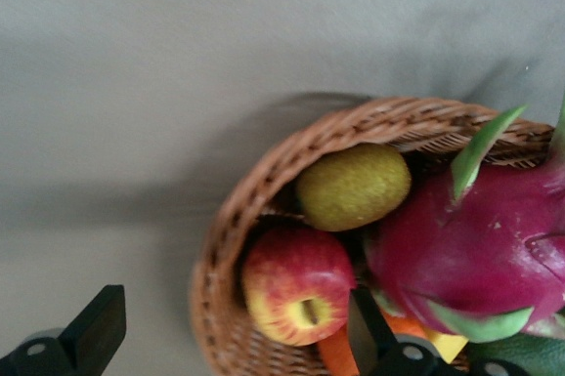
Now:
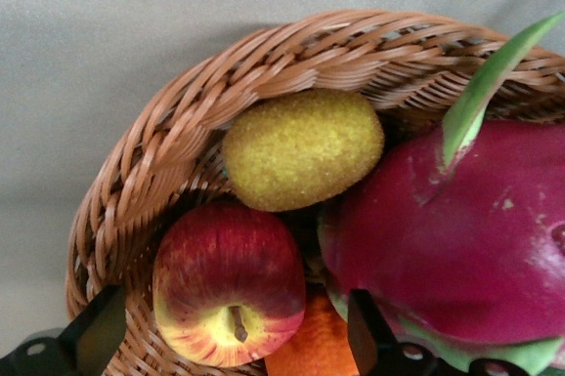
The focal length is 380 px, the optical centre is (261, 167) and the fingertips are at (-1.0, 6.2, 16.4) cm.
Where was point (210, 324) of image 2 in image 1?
[293, 313]
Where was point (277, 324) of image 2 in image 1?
[338, 312]
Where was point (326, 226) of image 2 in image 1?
[370, 240]
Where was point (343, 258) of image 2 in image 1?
[384, 263]
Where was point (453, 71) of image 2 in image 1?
[457, 133]
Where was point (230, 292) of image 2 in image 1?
[308, 290]
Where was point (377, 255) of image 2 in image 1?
[410, 260]
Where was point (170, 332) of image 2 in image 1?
[264, 319]
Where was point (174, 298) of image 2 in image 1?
[269, 294]
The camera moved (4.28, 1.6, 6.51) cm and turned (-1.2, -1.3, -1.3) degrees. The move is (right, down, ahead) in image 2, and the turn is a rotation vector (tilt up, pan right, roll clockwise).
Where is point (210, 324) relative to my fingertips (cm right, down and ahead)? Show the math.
In image 1: (293, 313)
Lens distortion: small
With the camera's turn undone = (293, 313) rotated by (1.2, 1.3, 1.3) degrees = (298, 305)
Shift in x = 298 − 210 = 88 px
Pixels from centre = 298 − 261 = 37 px
Depth = (focal length × move right − pixels from centre × move ahead) / shift = (380 × 4.28 − 37 × 6.51) / 88 = (1626.4 − 240.87) / 88 = 1385.53 / 88 = 15.7 cm
Right of the camera = (x − centre x) × depth / focal length = (210 − 261) × 15.7 / 380 = -2.1 cm
Down from the camera = (y − centre y) × depth / focal length = (324 − 167) × 15.7 / 380 = 6.5 cm
Offset = (right, down, depth) − fingertips = (-2.1, 6.5, 15.7) − (-1.0, 6.2, 16.4) = (-1.1, 0.3, -0.7) cm
If I closed now, would that point be between the fingertips? yes
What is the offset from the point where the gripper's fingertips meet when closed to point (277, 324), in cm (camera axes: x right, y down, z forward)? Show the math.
In image 1: (338, 312)
Lens distortion: small
With the camera's turn undone = (338, 312) rotated by (1.2, 1.3, 1.3) degrees = (343, 305)
Shift in x = 343 − 277 = 66 px
Pixels from centre = 343 − 261 = 82 px
Depth = (focal length × move right − pixels from centre × move ahead) / shift = (380 × 4.28 − 82 × 6.51) / 66 = (1626.4 − 533.82) / 66 = 1092.58 / 66 = 16.6 cm
Right of the camera = (x − centre x) × depth / focal length = (277 − 261) × 16.6 / 380 = 0.7 cm
Down from the camera = (y − centre y) × depth / focal length = (324 − 167) × 16.6 / 380 = 6.9 cm
Offset = (right, down, depth) − fingertips = (0.7, 6.9, 16.6) − (-1.0, 6.2, 16.4) = (1.7, 0.7, 0.2) cm
If I closed now, would that point be between the fingertips? yes
